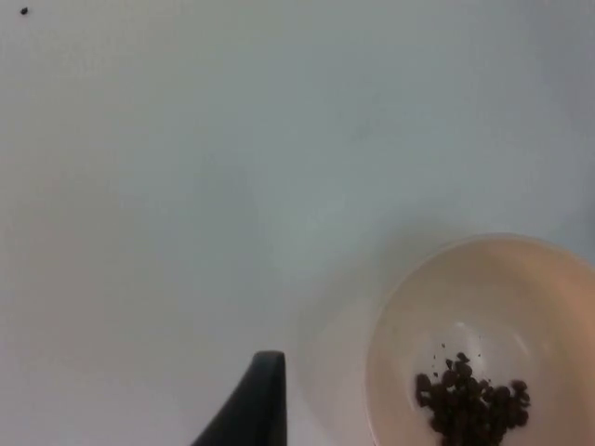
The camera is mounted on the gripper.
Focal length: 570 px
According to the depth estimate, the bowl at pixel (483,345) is 33.9 centimetres from the camera.
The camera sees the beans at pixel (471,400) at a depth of 33.0 centimetres.
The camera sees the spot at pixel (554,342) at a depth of 32.5 centimetres.
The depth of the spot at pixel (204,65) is 37.4 centimetres.
